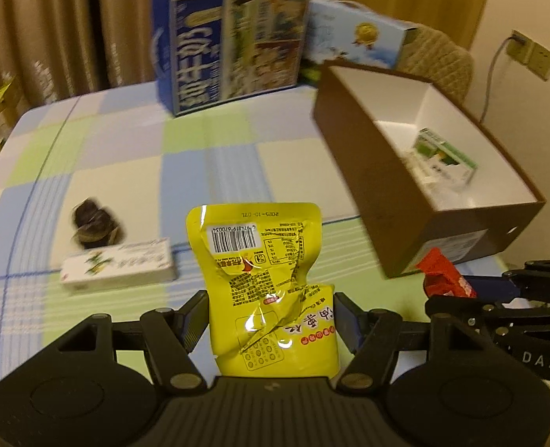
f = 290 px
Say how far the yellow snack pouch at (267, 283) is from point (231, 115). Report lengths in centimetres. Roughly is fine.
42 centimetres

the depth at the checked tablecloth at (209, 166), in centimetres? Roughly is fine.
40 centimetres

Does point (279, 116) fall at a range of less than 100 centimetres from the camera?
Yes

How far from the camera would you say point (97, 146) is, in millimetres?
407 millimetres

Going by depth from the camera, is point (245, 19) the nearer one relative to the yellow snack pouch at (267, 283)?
No

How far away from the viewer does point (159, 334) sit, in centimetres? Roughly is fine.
8 centimetres

